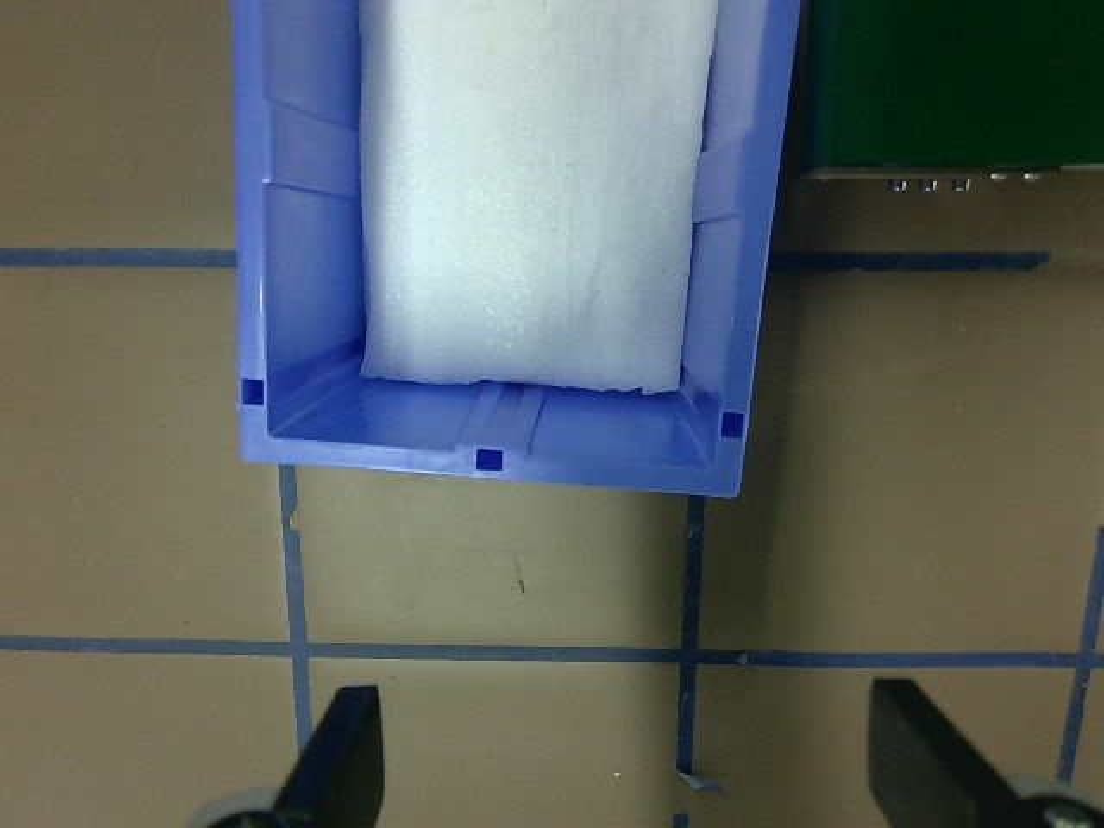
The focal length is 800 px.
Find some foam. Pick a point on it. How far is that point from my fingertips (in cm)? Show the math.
Where the fingertips would meet: pixel (618, 704), depth ~ 16.0 cm
Foam: pixel (530, 130), depth ~ 38.2 cm
Forward = object depth - fingertip depth = 38.2 - 16.0 = 22.2 cm
Right of the fingertips ~ -2.5 cm
Down from the fingertips ~ -19.5 cm
Distance = sqrt(forward**2 + right**2 + down**2) = sqrt(22.2**2 + (-2.5)**2 + (-19.5)**2) = 29.7 cm
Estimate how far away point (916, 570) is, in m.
0.47
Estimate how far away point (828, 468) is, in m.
0.46
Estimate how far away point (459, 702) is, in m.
0.50
